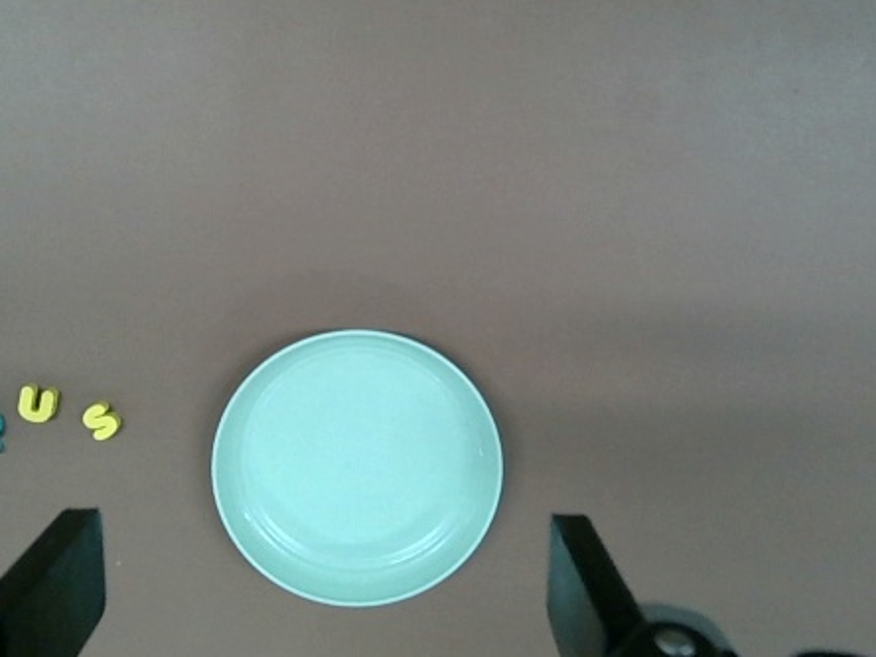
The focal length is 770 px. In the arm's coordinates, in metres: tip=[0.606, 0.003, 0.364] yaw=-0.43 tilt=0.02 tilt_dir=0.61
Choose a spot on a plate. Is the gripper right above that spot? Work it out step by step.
Plate: at (360, 446)
Spot straight below the gripper: (357, 288)
Error right in the image ≈ 0.000 m
Error up in the image ≈ -0.112 m
Image right, in the arm's axes = (cos(yaw), sin(yaw)) = (cos(-0.43), sin(-0.43)) = (0.909, -0.417)
Image up, in the arm's axes = (-sin(yaw), cos(yaw)) = (0.417, 0.909)
Move = error right * image right + error up * image up = 0.000 * (0.909, -0.417) + (-0.112) * (0.417, 0.909) = (-0.047, -0.102) m
New position = tip + move = (0.606, 0.003) + (-0.047, -0.102) = (0.559, -0.099) m
Distance to move = sqrt((-0.047)^2 + (-0.102)^2) = 0.112 m
Lined up (within 0.02 m)? 0.112 >= 0.02, so no
